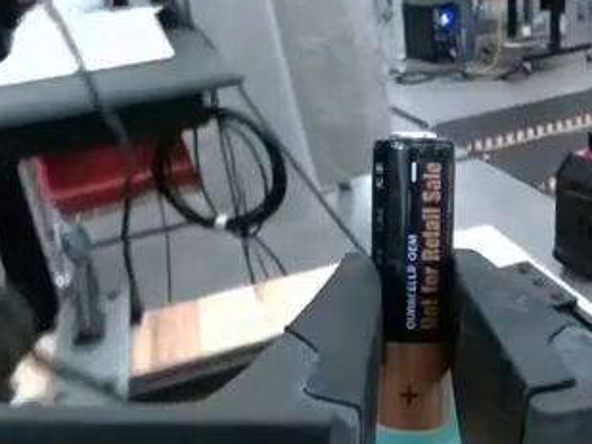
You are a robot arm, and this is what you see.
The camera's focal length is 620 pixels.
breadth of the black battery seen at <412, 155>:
1.3 centimetres
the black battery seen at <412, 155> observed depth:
10.1 centimetres
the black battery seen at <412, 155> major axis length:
3.3 centimetres
